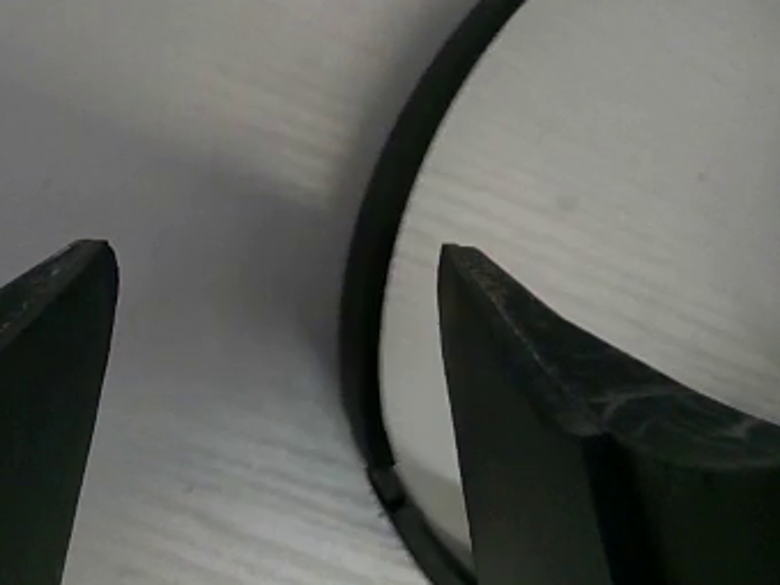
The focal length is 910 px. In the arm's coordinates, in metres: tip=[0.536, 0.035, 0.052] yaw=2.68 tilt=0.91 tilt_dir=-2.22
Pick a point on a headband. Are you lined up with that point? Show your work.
Headband: pixel (383, 270)
Going straight down, the gripper lands at: (246, 249)
Gap right in the image ≈ 0.026 m
Gap up in the image ≈ -0.005 m
Image right, in the arm's axes = (cos(yaw), sin(yaw)) = (cos(2.68), sin(2.68)) = (-0.895, 0.445)
Image up, in the arm's axes = (-sin(yaw), cos(yaw)) = (-0.445, -0.895)
Move = gap right * image right + gap up * image up = 0.026 * (-0.895, 0.445) + (-0.005) * (-0.445, -0.895) = (-0.021, 0.016) m
Goal = tip + move = (0.536, 0.035) + (-0.021, 0.016) = (0.515, 0.051) m
Length of the move = sqrt((-0.021)^2 + 0.016^2) = 0.026 m
Lined up (within 0.02 m)? 0.026 >= 0.02, so no
